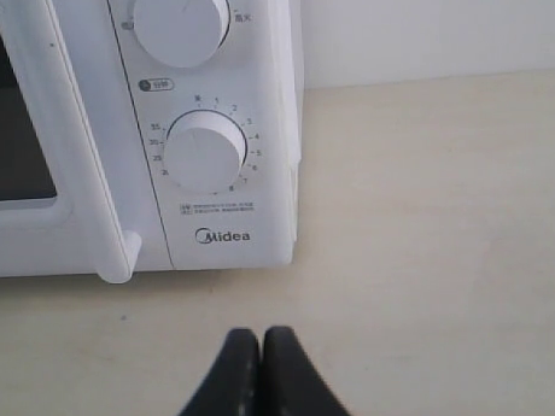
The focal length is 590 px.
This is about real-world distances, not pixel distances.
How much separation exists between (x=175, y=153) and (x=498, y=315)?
21.8 cm

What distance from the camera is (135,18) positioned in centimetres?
28.7

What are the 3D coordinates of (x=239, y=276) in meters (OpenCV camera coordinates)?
(-0.027, 0.049, 0.419)

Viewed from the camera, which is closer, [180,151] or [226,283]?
[180,151]

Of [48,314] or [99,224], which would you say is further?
[48,314]

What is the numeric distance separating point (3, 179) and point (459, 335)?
0.293 meters

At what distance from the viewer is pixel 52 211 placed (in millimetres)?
365

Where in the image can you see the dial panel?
[206, 152]

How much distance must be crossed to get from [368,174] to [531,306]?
190 millimetres

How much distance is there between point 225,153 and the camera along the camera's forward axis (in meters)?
0.327

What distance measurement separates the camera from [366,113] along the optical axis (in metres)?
0.619

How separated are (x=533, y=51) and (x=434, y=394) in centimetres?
45.9

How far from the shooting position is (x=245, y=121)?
1.081ft

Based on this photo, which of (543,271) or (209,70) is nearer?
(209,70)

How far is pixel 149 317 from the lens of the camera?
0.392 meters

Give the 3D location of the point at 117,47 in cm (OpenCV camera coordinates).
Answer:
(-8.2, -8.3, 30.6)

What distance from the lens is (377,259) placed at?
421 mm

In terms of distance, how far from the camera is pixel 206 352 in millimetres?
363
